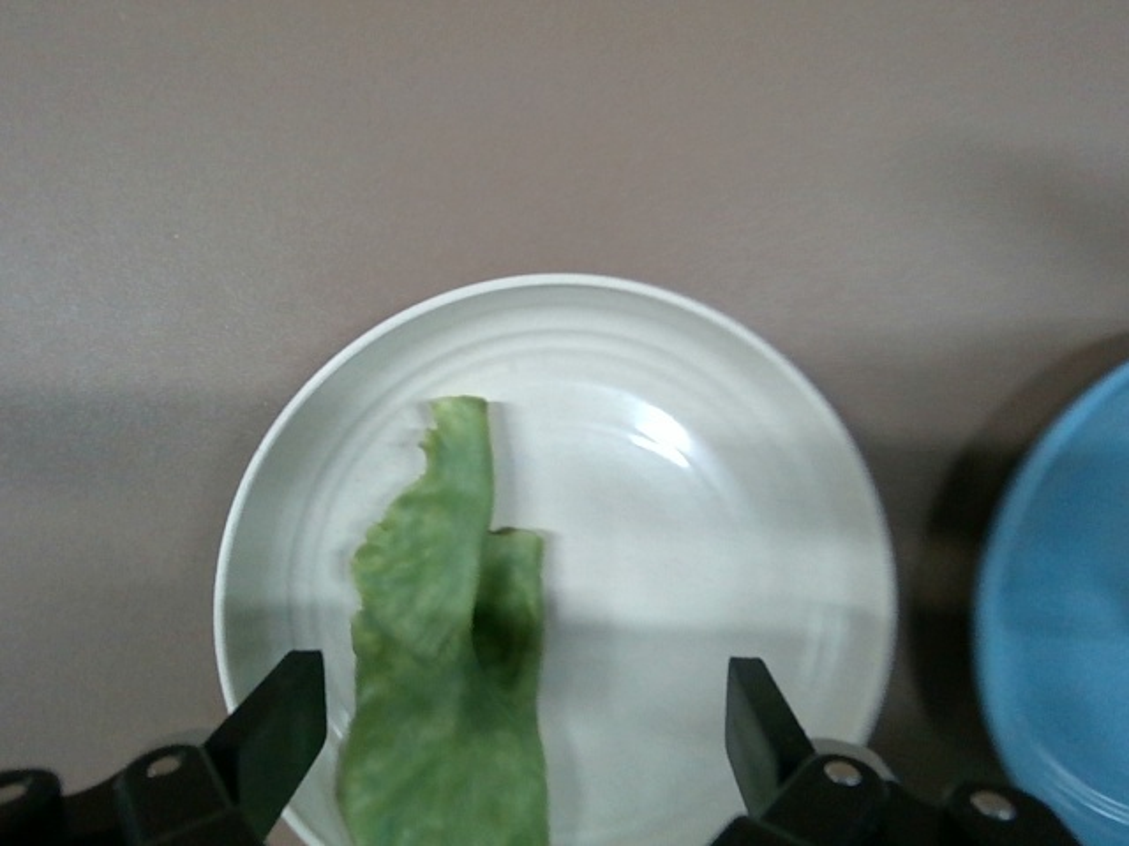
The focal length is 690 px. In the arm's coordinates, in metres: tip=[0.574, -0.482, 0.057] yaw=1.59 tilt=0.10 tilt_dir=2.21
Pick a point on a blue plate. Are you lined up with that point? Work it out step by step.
Blue plate: pixel (1068, 564)
Spot straight below the gripper: (524, 631)
Gap right in the picture: about 0.182 m
Gap up in the picture: about 0.011 m
Picture right, in the arm's axes = (cos(yaw), sin(yaw)) = (cos(1.59), sin(1.59)) = (-0.019, 1.000)
Picture up, in the arm's axes = (-sin(yaw), cos(yaw)) = (-1.000, -0.019)
Move = gap right * picture right + gap up * picture up = 0.182 * (-0.019, 1.000) + 0.011 * (-1.000, -0.019) = (-0.014, 0.182) m
Goal = tip + move = (0.574, -0.482) + (-0.014, 0.182) = (0.560, -0.300) m
Length of the move = sqrt((-0.014)^2 + 0.182^2) = 0.183 m
Lined up (within 0.02 m)? 0.183 >= 0.02, so no
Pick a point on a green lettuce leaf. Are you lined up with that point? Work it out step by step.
Green lettuce leaf: pixel (441, 753)
Spot straight below the gripper: (524, 631)
Gap right in the picture: about -0.026 m
Gap up in the picture: about -0.036 m
Picture right, in the arm's axes = (cos(yaw), sin(yaw)) = (cos(1.59), sin(1.59)) = (-0.019, 1.000)
Picture up, in the arm's axes = (-sin(yaw), cos(yaw)) = (-1.000, -0.019)
Move = gap right * picture right + gap up * picture up = -0.026 * (-0.019, 1.000) + (-0.036) * (-1.000, -0.019) = (0.036, -0.025) m
Goal = tip + move = (0.574, -0.482) + (0.036, -0.025) = (0.610, -0.507) m
Length of the move = sqrt(0.036^2 + (-0.025)^2) = 0.044 m
Lined up (within 0.02 m)? 0.044 >= 0.02, so no
